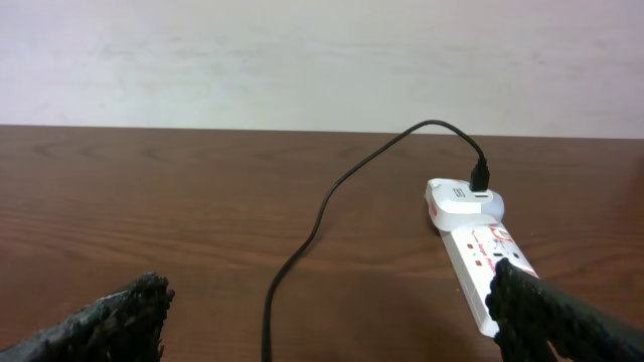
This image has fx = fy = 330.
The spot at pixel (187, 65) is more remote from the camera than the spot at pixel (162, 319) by 18.9 inches.
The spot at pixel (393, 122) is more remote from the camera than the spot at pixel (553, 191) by 6.3 inches.
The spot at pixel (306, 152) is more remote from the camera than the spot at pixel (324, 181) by 3.2 inches.
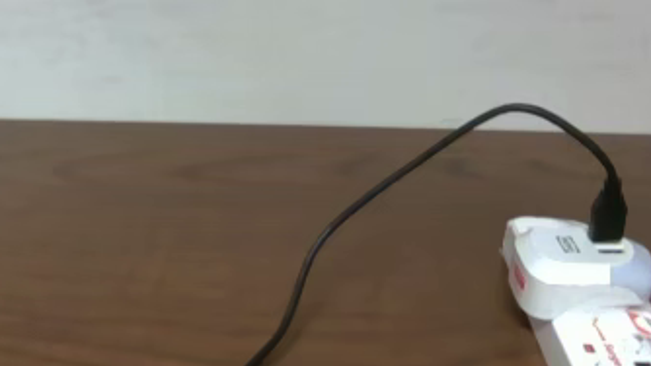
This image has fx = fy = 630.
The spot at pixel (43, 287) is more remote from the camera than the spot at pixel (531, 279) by 2.1 inches.
